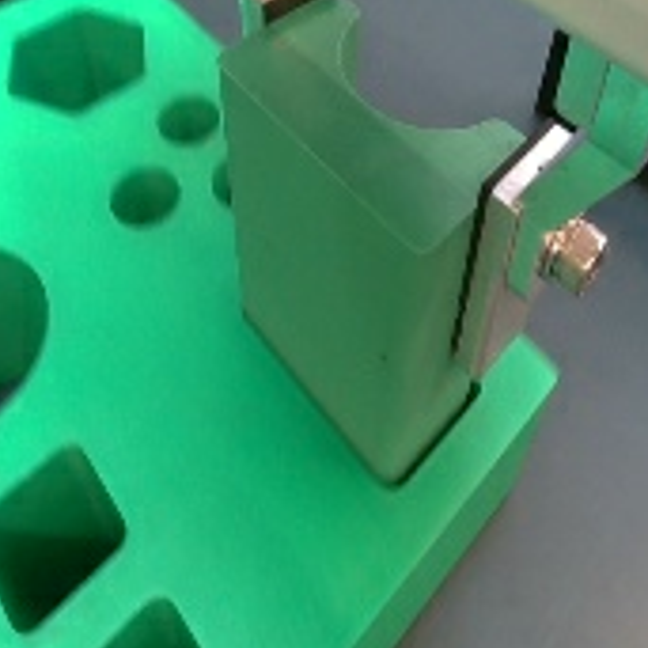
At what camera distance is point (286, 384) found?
15.4 cm

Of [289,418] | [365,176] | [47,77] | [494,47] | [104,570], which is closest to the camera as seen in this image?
[365,176]

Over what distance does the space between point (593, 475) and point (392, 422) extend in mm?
105

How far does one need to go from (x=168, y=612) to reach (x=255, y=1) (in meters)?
0.103

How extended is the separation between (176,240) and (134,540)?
72 mm

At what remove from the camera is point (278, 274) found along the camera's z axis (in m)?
0.138

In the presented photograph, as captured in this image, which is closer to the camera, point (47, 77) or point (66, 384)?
point (66, 384)

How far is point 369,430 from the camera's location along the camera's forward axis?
0.135m

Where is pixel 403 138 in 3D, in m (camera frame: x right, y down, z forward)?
(0.015, -0.027, 0.114)

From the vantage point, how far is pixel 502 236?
0.104 meters

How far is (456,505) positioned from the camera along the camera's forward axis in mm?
139

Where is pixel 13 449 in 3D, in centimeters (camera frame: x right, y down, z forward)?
(-7.4, 2.3, 14.3)

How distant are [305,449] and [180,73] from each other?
127 mm

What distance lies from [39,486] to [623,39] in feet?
0.460

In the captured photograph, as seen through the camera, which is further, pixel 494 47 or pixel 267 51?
pixel 494 47

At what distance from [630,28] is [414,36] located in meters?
0.286

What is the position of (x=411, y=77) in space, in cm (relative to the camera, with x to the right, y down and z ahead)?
(4.5, -9.5, 30.9)

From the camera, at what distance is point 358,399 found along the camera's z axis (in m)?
0.133

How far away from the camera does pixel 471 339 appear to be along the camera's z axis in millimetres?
120

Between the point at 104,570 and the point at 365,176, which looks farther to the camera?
the point at 104,570

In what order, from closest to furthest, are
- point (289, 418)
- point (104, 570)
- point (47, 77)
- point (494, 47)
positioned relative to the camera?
point (104, 570) → point (289, 418) → point (47, 77) → point (494, 47)

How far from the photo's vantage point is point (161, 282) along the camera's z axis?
171 mm

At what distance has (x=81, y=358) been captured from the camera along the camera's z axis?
0.515ft
